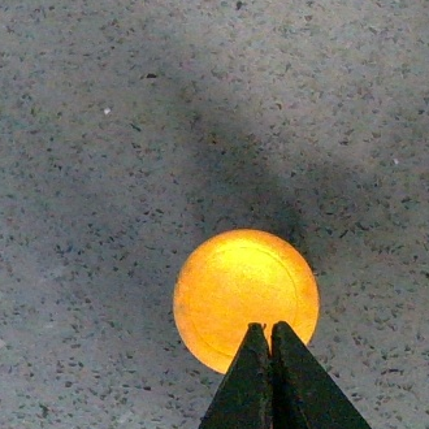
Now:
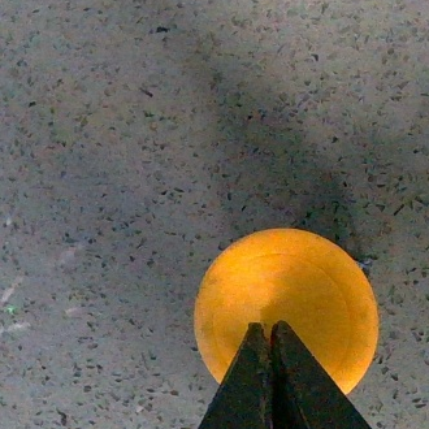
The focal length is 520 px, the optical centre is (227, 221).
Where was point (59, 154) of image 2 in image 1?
[55, 176]
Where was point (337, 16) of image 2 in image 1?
[298, 74]
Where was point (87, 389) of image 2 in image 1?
[68, 384]
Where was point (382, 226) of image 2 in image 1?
[330, 247]
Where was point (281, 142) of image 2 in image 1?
[248, 174]
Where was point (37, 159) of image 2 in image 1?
[35, 179]
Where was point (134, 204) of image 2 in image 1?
[120, 222]
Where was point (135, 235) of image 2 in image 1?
[119, 249]
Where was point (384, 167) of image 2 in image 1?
[332, 198]
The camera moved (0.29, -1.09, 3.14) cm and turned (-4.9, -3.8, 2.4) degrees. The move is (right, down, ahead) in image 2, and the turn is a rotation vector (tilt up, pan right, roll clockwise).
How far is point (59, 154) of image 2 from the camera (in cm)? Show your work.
Same point in image 1: (55, 176)
Lens distortion: small
Corrected for the turn = (55, 176) rotated by (4.9, 3.8, -2.4) degrees = (88, 139)
Disparity in x = 88 - 59 = 29 px
Pixels from centre = 88 - 227 = -139 px
Depth = (focal length * move right - pixels from centre * move ahead) / disparity = (520 * 0.29 - (-139) * 3.14) / 29 = (150.8 - (-436.46)) / 29 = 587.26 / 29 = 20.3 cm
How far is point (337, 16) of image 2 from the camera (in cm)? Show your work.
Same point in image 1: (298, 74)
Lens distortion: small
Corrected for the turn = (298, 74) rotated by (4.9, 3.8, -2.4) degrees = (329, 19)
Disparity in x = 329 - 337 = -8 px, too small to triangulate
Depth by eye ~ 18.0 cm
